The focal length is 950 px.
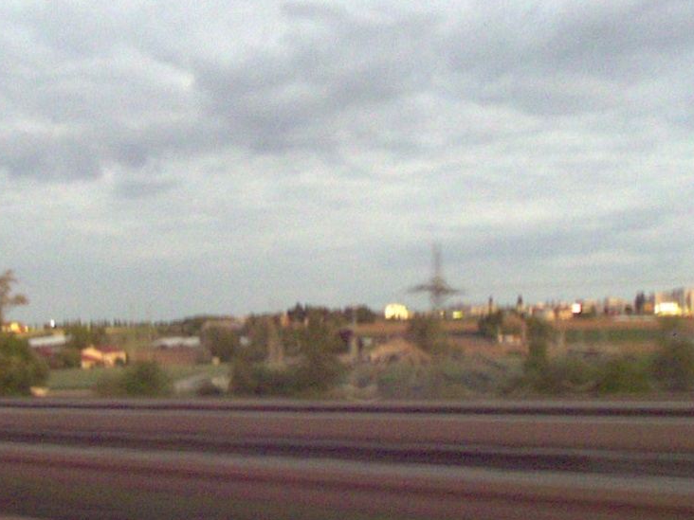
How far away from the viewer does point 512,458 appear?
9.98 metres

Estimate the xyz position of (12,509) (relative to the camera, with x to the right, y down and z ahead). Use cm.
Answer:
(-388, 277, 1039)

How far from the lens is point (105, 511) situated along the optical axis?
10097 mm

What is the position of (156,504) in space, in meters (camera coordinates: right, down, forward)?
(-1.99, 2.46, 9.52)

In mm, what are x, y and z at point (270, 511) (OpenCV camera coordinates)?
(-751, 2392, 9102)

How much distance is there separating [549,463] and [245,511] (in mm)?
3110

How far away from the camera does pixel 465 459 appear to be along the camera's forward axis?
33.4 feet

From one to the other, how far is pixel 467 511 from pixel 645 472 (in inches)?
123

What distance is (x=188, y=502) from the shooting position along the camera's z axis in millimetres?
8447

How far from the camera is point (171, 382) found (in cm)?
6829

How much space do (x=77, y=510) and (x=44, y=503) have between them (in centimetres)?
86

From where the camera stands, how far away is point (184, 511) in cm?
958

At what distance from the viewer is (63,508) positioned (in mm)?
10137

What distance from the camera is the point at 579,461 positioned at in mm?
9478

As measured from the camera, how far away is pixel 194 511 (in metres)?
9.95
